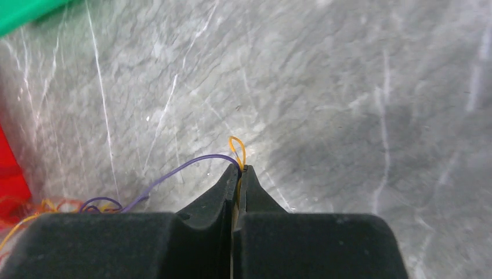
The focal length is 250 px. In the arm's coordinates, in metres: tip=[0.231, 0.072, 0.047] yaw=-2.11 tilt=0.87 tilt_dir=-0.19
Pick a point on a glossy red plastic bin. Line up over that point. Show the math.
Glossy red plastic bin: at (14, 189)
Spot straight below the gripper: (262, 161)
Error right in the image ≈ -0.276 m
Error up in the image ≈ -0.045 m
Image right, in the arm's axes = (cos(yaw), sin(yaw)) = (cos(-2.11), sin(-2.11)) = (-0.513, -0.858)
Image up, in the arm's axes = (-sin(yaw), cos(yaw)) = (0.858, -0.513)
Move = error right × image right + error up × image up = -0.276 × (-0.513, -0.858) + (-0.045) × (0.858, -0.513) = (0.103, 0.260) m
Target = tip + move = (0.231, 0.072) + (0.103, 0.260) = (0.334, 0.332) m
Length of the move = √(0.103² + 0.260²) = 0.280 m
Lined up already (within 0.02 m)? 0.280 ≥ 0.02, so no
